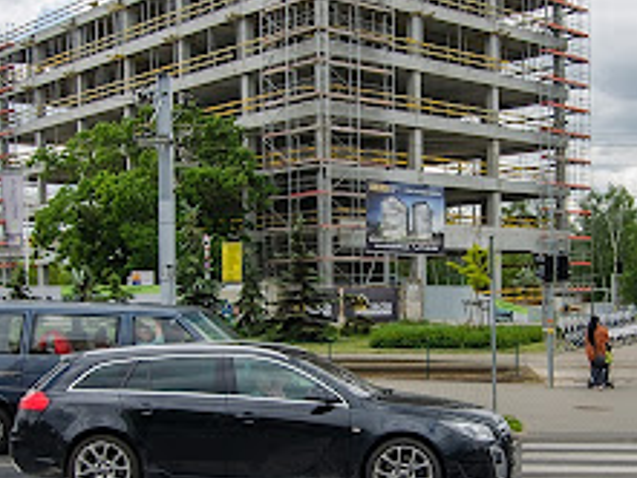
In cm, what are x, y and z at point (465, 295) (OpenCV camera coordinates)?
(682, 258, 5245)

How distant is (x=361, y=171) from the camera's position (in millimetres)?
56075

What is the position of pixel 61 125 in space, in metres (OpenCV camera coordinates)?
(-17.90, -7.98, 78.37)

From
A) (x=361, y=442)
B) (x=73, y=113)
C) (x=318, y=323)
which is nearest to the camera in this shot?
(x=361, y=442)

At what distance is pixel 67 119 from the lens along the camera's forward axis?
247ft

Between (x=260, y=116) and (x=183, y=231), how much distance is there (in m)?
11.4

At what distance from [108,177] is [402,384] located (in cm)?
2695

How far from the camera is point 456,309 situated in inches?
2072

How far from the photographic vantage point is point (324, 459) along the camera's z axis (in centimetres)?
993

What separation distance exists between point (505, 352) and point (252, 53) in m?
31.9

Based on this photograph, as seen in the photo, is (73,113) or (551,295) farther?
(73,113)

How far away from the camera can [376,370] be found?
89.6ft

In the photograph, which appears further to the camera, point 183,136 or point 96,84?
point 96,84

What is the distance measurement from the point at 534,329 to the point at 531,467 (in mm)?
24129

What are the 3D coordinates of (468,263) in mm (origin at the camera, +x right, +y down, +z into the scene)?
(7559, 1203, 56931)

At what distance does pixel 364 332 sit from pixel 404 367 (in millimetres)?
14110

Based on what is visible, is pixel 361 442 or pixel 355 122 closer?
pixel 361 442

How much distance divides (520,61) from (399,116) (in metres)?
16.6

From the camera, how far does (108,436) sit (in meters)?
10.4

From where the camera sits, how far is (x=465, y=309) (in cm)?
5200

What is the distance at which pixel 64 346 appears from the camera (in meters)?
14.3

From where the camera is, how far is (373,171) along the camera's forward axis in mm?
56358

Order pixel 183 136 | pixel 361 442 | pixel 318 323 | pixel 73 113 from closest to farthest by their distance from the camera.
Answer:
1. pixel 361 442
2. pixel 318 323
3. pixel 183 136
4. pixel 73 113
